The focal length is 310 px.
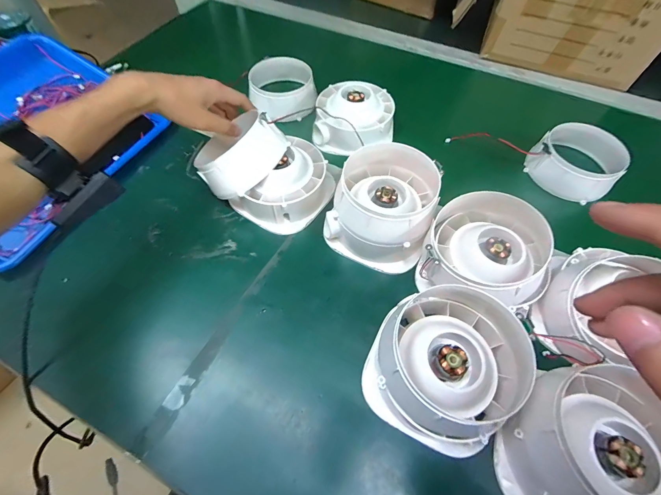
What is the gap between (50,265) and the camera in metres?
0.396

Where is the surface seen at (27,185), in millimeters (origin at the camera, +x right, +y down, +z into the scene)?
(-270, -55, 276)

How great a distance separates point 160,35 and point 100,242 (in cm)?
63.0

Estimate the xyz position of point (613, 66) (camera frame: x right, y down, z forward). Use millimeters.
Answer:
(527, -337, 576)

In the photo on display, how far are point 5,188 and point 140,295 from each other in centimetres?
15.8

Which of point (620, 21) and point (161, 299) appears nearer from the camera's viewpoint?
point (161, 299)

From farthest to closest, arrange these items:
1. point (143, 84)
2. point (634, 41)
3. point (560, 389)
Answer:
point (634, 41)
point (143, 84)
point (560, 389)

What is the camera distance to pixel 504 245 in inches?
13.71

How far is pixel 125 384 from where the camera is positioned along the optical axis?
323 millimetres

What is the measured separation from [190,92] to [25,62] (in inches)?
14.13

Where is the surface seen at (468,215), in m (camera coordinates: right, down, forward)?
(0.177, -0.041, 0.398)

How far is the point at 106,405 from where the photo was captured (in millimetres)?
314

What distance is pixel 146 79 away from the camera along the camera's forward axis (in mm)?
328

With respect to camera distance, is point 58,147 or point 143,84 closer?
point 58,147

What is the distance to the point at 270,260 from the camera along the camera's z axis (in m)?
0.408

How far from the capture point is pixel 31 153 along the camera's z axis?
0.870 ft

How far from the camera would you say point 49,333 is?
1.099 feet

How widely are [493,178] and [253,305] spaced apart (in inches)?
24.29

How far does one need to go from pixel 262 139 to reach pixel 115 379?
31.4cm

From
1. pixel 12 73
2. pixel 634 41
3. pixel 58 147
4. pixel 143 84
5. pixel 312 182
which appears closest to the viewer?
pixel 58 147

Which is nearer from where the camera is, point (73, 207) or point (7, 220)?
point (7, 220)

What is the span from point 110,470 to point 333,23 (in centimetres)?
87.3

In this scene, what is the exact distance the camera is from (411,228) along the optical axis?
13.89 inches
